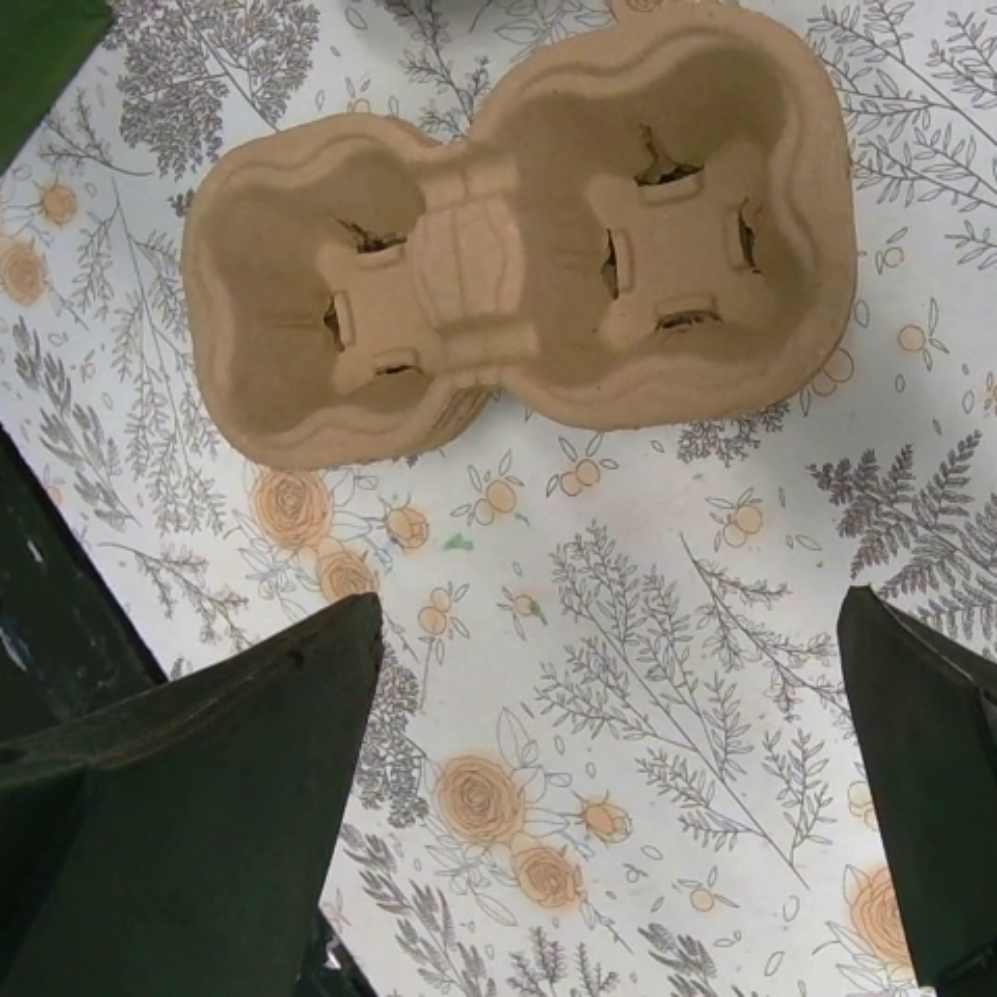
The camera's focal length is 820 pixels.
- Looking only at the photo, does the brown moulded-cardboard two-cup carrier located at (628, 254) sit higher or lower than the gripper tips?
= higher
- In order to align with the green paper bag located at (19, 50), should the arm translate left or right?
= left
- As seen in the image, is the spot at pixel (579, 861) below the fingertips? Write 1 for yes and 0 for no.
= 1
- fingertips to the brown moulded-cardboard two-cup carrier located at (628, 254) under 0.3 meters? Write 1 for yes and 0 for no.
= 1
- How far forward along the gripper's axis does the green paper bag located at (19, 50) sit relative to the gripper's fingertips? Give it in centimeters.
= 26.5
